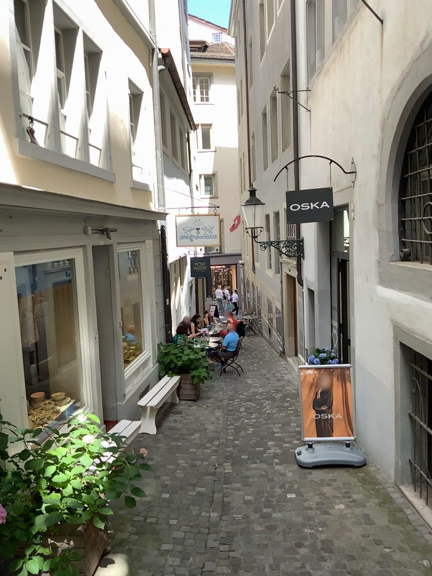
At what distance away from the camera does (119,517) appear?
4.34 meters

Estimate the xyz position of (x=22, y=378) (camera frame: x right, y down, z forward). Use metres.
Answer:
(-1.65, 0.78, 4.08)

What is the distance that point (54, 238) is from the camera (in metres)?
4.73

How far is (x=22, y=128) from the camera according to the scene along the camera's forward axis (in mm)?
4207

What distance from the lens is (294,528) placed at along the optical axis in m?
4.17

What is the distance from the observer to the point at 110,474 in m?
3.79

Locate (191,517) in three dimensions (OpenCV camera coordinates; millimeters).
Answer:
(-236, 2125, 4410)

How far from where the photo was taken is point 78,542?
136 inches

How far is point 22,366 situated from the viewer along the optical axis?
13.5 feet

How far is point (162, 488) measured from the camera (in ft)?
16.3

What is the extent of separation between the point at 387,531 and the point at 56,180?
4.39 m

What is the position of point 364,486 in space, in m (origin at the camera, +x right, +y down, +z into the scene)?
(1.50, 2.04, 4.89)

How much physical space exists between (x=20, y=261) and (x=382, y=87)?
3.58 metres

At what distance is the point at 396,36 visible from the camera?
4043 mm

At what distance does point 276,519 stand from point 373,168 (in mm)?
3445
